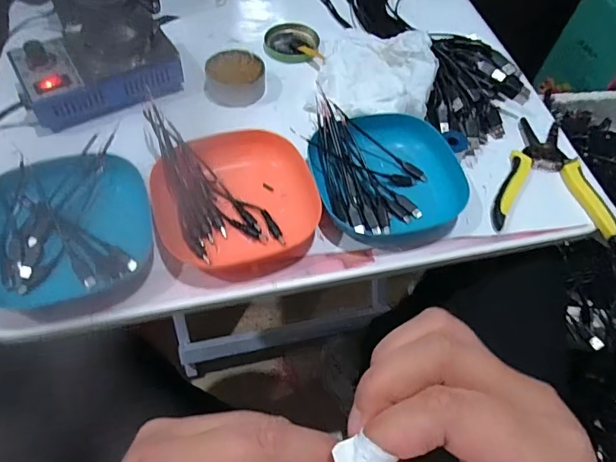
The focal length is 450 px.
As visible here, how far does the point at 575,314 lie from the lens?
1.992 feet

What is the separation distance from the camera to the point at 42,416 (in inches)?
20.23

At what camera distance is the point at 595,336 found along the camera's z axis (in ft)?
1.915

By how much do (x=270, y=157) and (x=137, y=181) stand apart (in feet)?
0.403

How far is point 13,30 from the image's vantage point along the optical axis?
528 mm

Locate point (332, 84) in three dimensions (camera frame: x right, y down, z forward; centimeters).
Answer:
(2.8, -16.6, 50.9)

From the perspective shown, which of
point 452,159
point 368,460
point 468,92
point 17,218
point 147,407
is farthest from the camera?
point 147,407

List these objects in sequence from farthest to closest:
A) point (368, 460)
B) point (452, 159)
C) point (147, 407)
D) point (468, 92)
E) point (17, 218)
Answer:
point (147, 407)
point (468, 92)
point (452, 159)
point (17, 218)
point (368, 460)

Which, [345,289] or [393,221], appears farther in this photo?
[345,289]

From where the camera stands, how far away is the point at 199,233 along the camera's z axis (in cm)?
39.0

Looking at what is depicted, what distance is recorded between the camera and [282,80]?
1.702 feet

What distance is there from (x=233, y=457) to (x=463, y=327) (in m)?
0.103

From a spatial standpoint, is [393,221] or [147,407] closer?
[393,221]

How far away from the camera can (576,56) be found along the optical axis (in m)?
0.830

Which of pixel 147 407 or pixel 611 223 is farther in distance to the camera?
pixel 147 407

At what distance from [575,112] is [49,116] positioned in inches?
31.81

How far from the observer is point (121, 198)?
0.395 meters

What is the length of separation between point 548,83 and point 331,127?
2.183ft

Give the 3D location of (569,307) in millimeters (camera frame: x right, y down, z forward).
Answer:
(359, 105, 614)

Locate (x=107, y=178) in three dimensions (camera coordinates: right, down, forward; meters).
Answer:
(-0.179, -0.046, 0.400)

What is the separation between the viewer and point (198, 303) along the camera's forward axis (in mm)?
372

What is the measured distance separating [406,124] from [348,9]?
23.4cm

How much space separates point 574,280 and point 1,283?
0.665 m
